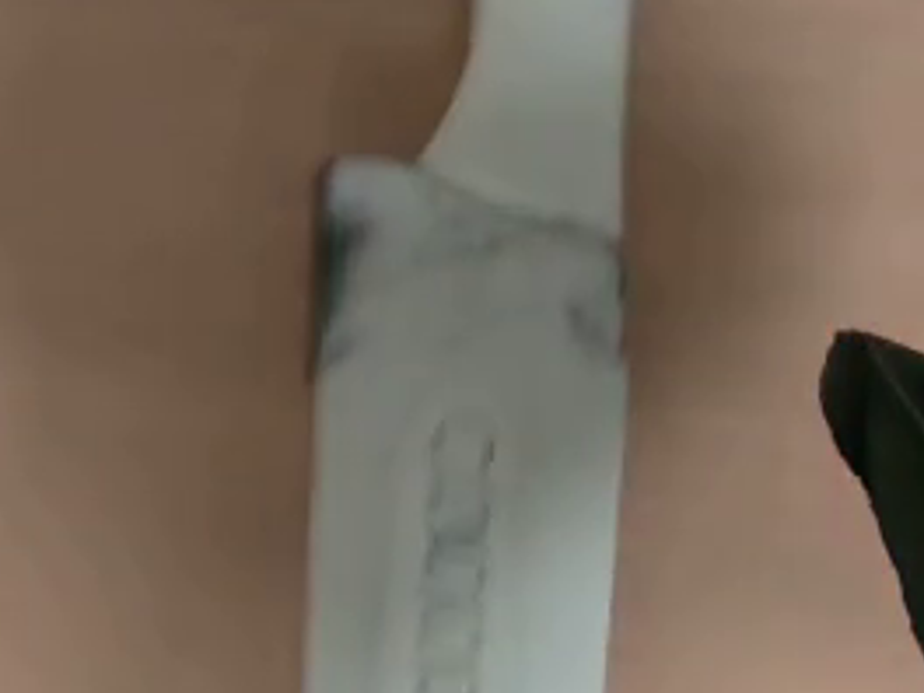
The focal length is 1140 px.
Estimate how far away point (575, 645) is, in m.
0.163
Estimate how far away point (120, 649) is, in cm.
17.6
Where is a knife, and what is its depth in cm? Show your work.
Position in the image: (470, 495)
Edge pixels: (316, 369), (627, 385)
Span in pixels = √((627 - 316)² + (385 - 369)²) = 311 px
True span ≈ 4.6 cm
Distance = focal length · true span / span in pixels = 1140 · 4.6 / 311 = 16.9 cm
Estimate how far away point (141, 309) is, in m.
0.178
